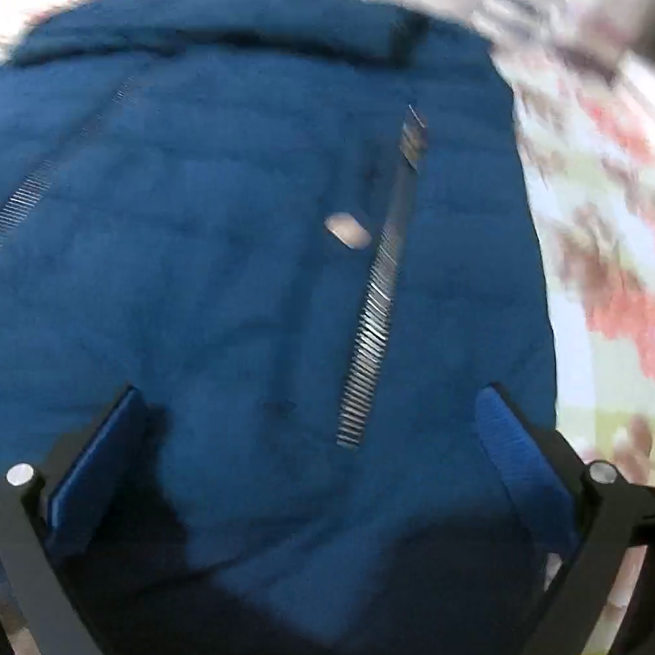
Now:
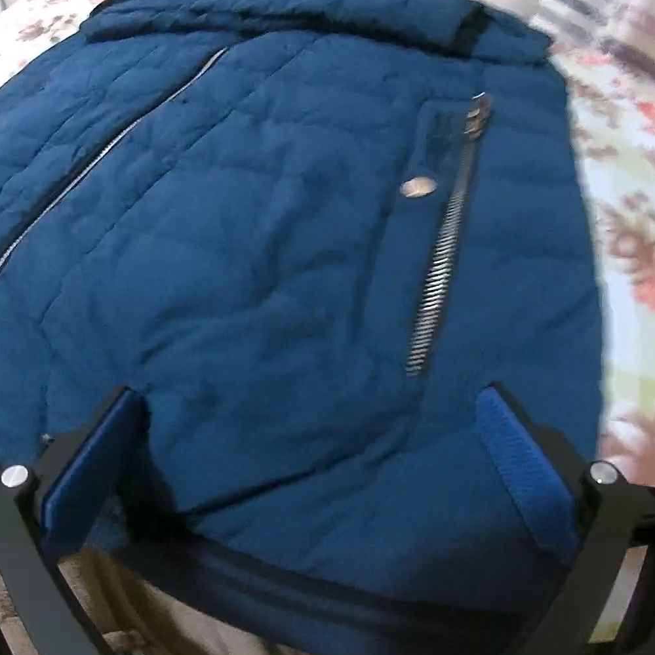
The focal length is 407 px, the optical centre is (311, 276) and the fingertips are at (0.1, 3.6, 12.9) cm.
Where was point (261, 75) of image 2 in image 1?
[179, 102]
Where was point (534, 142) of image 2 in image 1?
[473, 162]
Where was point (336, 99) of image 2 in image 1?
[257, 126]
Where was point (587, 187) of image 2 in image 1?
[534, 202]
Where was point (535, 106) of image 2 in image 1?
[474, 119]
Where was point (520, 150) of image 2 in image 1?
[458, 172]
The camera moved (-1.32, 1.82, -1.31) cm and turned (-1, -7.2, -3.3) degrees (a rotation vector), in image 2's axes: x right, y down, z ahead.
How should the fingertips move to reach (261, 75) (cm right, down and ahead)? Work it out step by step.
In image 1: (179, 102)
Lens distortion: too large to triangulate
Depth by eye: about 24.0 cm
Right of the camera: about -3.3 cm
Down from the camera: about -13.1 cm
From the fingertips = (right, down, depth) - fingertips = (-3.3, -13.1, 24.0) - (0.1, 3.6, 12.9) = (-3.4, -16.7, 11.1) cm
Between the fingers? no
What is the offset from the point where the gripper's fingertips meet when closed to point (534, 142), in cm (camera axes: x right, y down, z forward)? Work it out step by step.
In image 1: (473, 162)
Lens distortion: too large to triangulate
Depth by eye: about 20.1 cm
Right of the camera: about 13.0 cm
Down from the camera: about -7.8 cm
From the fingertips = (right, down, depth) - fingertips = (13.0, -7.8, 20.1) - (0.1, 3.6, 12.9) = (12.9, -11.4, 7.2) cm
Between the fingers? no
